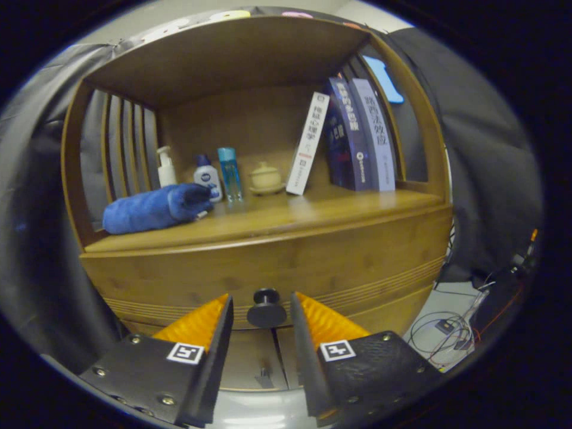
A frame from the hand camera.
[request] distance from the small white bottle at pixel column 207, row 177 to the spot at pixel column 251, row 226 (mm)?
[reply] 309 millimetres.
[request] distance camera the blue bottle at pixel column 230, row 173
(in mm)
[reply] 436 millimetres.
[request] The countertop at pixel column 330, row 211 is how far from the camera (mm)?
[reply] 221 millimetres.
